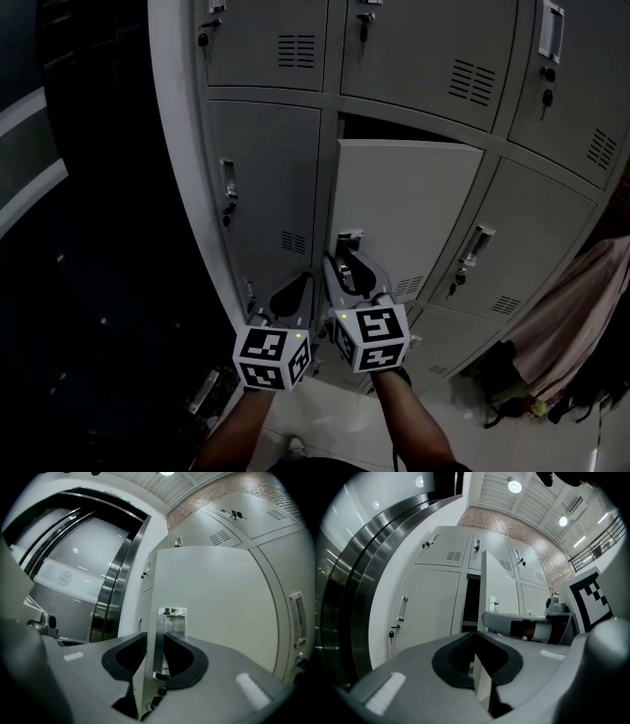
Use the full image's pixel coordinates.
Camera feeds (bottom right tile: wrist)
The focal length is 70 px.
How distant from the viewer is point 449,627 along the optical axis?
9.97 inches

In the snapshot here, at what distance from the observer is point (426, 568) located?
0.312 m

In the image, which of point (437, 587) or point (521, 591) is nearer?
point (437, 587)

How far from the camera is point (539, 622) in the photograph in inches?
2.42

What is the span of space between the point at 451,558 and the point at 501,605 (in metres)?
0.325

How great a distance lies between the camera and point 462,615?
274 mm

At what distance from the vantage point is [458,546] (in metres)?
0.380

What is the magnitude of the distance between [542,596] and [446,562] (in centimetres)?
58.2

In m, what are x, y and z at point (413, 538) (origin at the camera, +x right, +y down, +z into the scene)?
(-0.345, -0.341, 0.295)

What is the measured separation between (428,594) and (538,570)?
714mm

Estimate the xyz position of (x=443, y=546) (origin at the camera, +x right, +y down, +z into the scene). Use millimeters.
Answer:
(-169, -292, 368)

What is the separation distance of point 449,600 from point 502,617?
0.753ft

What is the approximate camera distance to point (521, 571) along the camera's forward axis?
0.392 m

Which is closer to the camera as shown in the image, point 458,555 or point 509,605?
point 509,605

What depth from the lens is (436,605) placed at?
10.64 inches

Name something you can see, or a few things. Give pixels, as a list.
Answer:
- brick wall (512, 526)
- railing (606, 541)

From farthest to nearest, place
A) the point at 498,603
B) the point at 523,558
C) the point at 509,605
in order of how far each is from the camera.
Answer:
the point at 523,558, the point at 509,605, the point at 498,603

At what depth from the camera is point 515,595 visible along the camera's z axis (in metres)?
0.318
